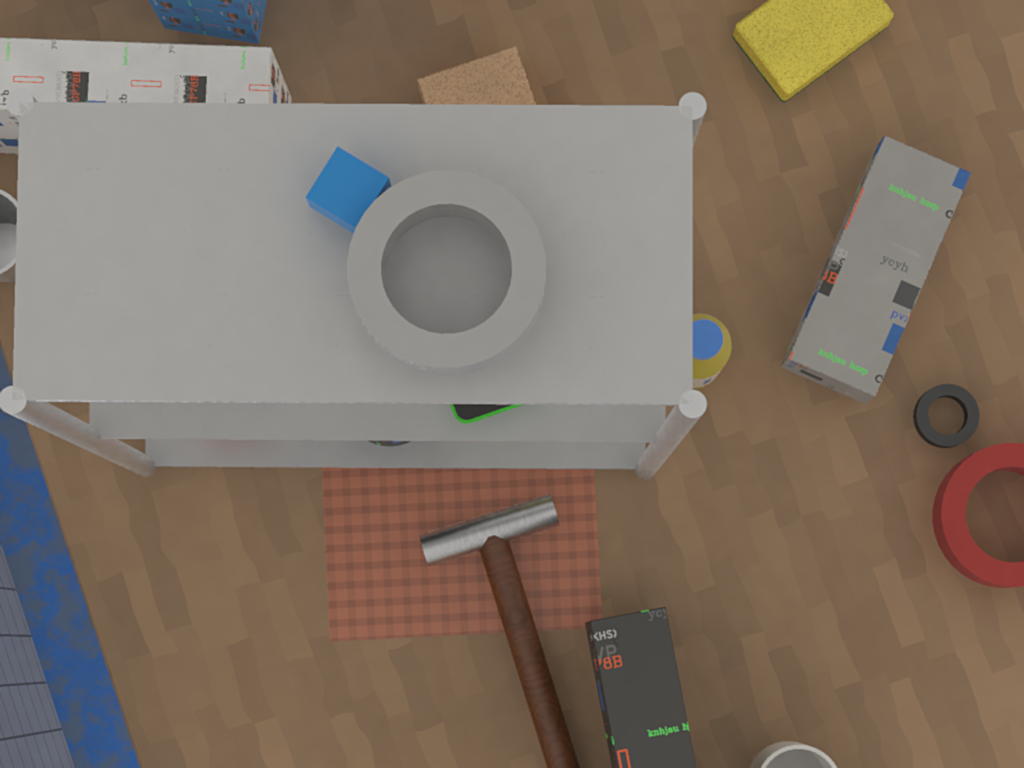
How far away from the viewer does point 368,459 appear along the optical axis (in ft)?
7.258

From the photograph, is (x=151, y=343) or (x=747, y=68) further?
(x=747, y=68)

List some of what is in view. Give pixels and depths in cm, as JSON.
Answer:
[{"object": "sponge", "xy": [806, 38], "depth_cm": 221.5}]

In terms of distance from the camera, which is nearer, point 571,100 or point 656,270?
point 656,270

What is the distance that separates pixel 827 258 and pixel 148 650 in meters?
0.633

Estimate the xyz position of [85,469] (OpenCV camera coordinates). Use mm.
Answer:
(-345, 69, 2221)

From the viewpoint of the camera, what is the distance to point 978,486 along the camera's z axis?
2219 millimetres

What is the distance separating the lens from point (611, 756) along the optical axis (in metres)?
2.150

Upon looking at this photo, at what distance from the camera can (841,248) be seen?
7.127 ft

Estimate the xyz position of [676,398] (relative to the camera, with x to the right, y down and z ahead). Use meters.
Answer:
(0.097, 0.009, 1.627)

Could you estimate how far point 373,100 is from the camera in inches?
88.59

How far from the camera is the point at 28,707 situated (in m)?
2.798

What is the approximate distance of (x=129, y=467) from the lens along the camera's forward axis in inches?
83.05

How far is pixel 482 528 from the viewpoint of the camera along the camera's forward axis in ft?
7.184

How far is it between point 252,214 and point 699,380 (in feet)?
1.982

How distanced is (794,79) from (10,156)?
0.641 metres

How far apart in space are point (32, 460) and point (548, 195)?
1.456m
